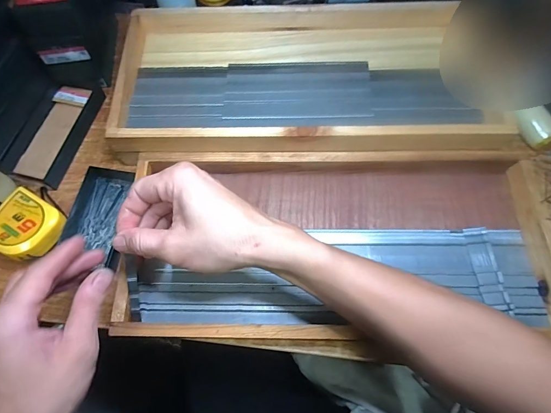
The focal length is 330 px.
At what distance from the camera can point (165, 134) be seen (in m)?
0.349

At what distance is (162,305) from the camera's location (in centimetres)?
32.6

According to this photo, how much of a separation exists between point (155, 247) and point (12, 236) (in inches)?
7.69

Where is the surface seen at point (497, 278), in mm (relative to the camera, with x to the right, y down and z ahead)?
(224, 74, 349)

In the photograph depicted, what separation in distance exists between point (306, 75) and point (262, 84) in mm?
58

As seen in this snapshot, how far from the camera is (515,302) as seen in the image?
1.108ft

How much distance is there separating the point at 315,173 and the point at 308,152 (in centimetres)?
3.2

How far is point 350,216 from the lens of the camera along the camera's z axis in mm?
379

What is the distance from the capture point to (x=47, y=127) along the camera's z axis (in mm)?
407

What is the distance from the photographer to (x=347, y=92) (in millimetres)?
409

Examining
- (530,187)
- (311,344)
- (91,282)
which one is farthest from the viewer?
(530,187)

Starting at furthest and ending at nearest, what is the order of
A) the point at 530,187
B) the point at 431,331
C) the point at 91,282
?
the point at 530,187 > the point at 91,282 > the point at 431,331

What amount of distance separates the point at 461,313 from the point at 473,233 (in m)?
0.176

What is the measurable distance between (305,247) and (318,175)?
0.586ft

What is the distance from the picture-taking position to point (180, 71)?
1.357 ft

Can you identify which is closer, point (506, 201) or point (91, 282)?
point (91, 282)

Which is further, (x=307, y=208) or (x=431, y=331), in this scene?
(x=307, y=208)

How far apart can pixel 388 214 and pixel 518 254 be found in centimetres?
13.8

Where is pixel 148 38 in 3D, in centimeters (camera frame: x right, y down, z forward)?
(-16.7, -21.9, 42.6)

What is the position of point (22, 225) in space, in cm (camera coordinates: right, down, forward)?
(-26.7, 2.0, 32.3)

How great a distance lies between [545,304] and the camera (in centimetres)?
34.0

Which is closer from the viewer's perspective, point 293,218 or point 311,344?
point 311,344

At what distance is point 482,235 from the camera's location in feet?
1.226
